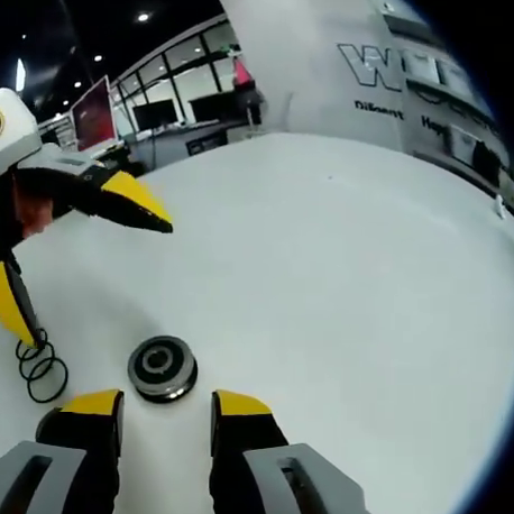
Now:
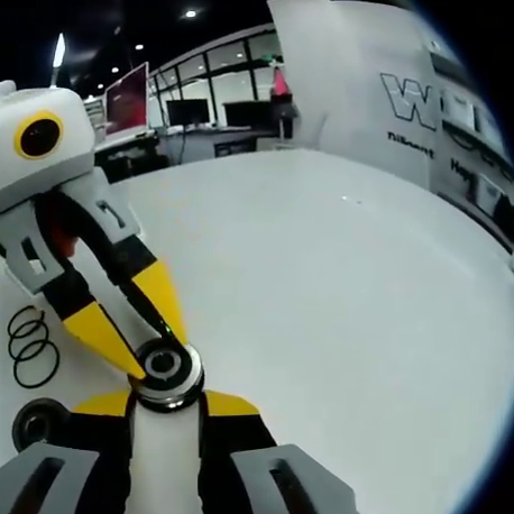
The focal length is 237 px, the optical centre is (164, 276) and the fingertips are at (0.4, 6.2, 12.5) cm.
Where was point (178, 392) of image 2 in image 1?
[173, 383]
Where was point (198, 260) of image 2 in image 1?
[180, 262]
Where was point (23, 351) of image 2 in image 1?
[33, 371]
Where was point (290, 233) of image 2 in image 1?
[266, 220]
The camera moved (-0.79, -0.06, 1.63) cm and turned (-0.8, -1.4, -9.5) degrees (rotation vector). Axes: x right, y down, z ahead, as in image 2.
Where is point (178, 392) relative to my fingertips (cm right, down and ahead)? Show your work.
In image 1: (173, 383)
Lens distortion: too large to triangulate
Estimated depth: about 10.8 cm
Right of the camera: about 0.7 cm
Down from the camera: about 5.8 cm
From the fingertips = (right, down, depth) - fingertips = (0.7, 5.8, 10.8) - (0.4, 6.2, 12.5) = (0.3, -0.4, -1.7) cm
Between the fingers? yes
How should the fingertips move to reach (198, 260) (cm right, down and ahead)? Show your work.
In image 1: (180, 262)
Lens distortion: small
Without the rotation = (180, 262) rotated by (0.8, 1.4, 9.5) degrees = (188, 262)
Shift in x = 188 - 198 = -10 px
Pixels from centre = 188 - 164 = 24 px
Depth = (focal length * move right - pixels from centre * move ahead) / shift = (237 * (-0.79) - 24 * 1.63) / (-10) = (-187.23 - 39.12) / (-10) = -226.35 / (-10) = 22.6 cm
Right of the camera = (x - centre x) * depth / focal length = (198 - 164) * 22.6 / 237 = 3.2 cm
Down from the camera = (y - centre y) * depth / focal length = (260 - 276) * 22.6 / 237 = -1.5 cm
From the fingertips = (right, down, depth) - fingertips = (3.2, -1.5, 22.6) - (0.4, 6.2, 12.5) = (2.8, -7.7, 10.1) cm
Between the fingers? no
